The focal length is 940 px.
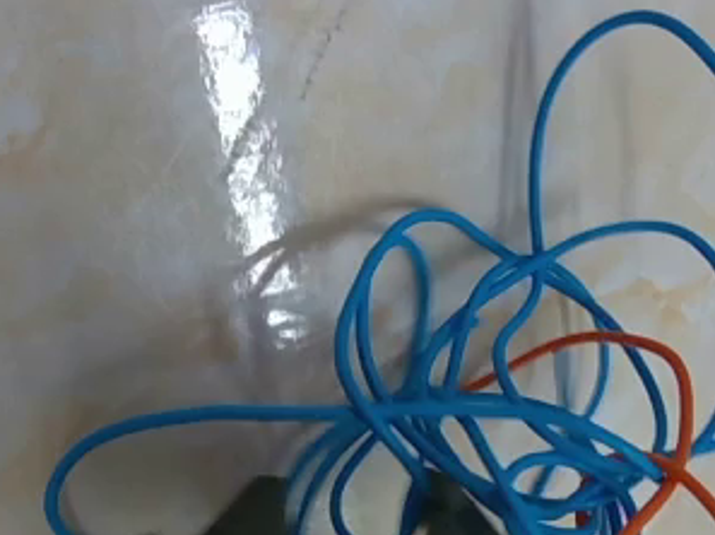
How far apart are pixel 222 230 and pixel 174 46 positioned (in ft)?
0.084

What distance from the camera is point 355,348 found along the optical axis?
0.151 m

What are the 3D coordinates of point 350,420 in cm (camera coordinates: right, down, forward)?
(-0.1, 2.5, 15.0)

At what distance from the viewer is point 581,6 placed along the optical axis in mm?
157

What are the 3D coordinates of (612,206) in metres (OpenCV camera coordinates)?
(0.045, -0.011, 0.170)

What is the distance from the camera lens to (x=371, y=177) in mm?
146

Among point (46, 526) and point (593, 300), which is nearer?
point (46, 526)

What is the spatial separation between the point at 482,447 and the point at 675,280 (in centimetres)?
5.2

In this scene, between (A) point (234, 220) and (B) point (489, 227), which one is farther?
(B) point (489, 227)

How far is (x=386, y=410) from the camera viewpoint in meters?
0.143

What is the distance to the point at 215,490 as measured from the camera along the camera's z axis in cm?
14.5

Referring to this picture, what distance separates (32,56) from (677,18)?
107 millimetres

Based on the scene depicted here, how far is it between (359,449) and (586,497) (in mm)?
38

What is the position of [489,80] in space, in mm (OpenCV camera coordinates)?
(21, -29, 152)

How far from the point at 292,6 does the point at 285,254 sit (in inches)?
1.37

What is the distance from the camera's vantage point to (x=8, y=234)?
12.3 cm

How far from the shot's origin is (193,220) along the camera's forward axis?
134mm

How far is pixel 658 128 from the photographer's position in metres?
0.170

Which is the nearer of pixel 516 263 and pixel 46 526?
pixel 46 526

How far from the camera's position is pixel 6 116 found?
0.120m
